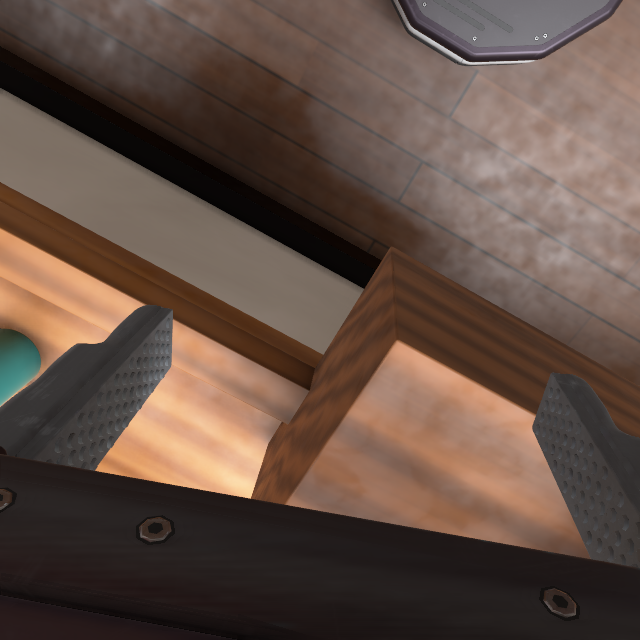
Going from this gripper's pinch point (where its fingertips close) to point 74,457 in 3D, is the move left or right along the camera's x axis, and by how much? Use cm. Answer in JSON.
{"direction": "left", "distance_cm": 6.0}

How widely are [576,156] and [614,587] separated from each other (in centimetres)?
149.0

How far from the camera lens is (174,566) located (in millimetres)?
63

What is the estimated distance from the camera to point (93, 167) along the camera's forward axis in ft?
3.932

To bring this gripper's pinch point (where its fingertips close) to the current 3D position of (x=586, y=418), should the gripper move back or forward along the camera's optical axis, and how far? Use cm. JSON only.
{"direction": "back", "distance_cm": 2.8}

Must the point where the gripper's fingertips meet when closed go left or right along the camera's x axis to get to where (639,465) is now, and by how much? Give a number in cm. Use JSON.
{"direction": "right", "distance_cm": 5.9}

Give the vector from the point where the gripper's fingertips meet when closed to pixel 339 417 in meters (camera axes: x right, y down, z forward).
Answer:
(0.003, 0.052, 0.211)

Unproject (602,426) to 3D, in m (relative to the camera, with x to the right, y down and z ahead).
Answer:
(0.068, 0.026, 0.131)

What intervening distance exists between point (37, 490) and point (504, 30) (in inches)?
47.13

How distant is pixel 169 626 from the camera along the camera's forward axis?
5.9cm

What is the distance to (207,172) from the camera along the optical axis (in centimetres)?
138.2

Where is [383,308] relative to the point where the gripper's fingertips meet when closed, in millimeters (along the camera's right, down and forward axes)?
(39, -23, 257)

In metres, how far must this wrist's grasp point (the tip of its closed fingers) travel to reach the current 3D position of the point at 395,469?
0.234

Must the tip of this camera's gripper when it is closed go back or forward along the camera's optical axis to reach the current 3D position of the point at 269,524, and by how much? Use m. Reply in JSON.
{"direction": "back", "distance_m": 0.092}

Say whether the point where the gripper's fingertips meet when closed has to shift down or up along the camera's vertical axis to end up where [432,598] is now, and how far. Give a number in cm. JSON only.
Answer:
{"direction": "down", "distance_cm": 1.8}

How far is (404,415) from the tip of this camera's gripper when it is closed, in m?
0.206

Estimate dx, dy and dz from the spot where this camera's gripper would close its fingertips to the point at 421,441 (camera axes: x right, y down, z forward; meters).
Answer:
(0.058, 0.067, 0.201)

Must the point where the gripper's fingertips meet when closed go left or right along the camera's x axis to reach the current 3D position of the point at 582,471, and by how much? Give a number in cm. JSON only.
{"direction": "right", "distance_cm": 5.2}

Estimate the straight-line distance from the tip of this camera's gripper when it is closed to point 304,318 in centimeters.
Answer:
93.0

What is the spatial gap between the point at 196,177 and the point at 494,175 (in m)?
0.757
